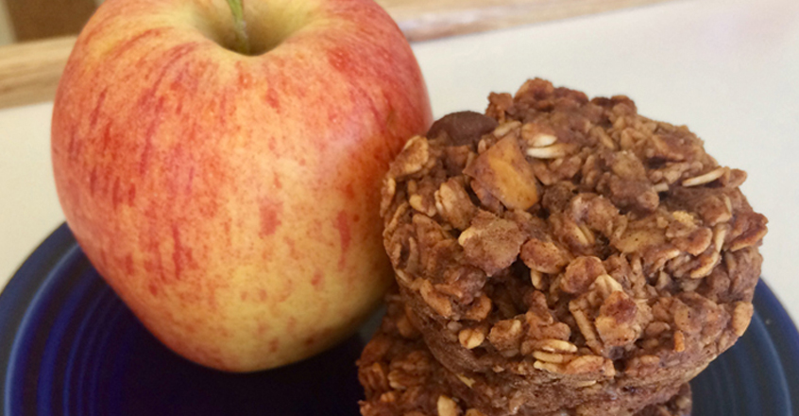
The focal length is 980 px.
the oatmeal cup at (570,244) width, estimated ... 6.9 cm
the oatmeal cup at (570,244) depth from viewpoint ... 17.7 cm
